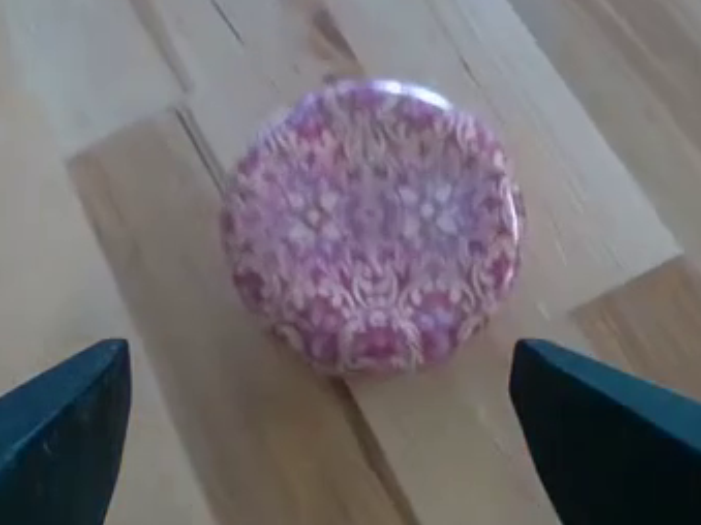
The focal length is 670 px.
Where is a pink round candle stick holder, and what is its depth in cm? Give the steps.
Position in the image: (373, 224)
Edges: (257, 137), (489, 314)
Apparent span = √((489 - 257)² + (314 - 137)²) = 292 px
Actual span ≈ 5.9 cm
Distance from the camera = focal length × actual span / apparent span = 670 × 5.9 / 292 = 13.5 cm
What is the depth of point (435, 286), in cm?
13.1
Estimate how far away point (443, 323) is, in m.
0.129
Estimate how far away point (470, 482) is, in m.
0.163
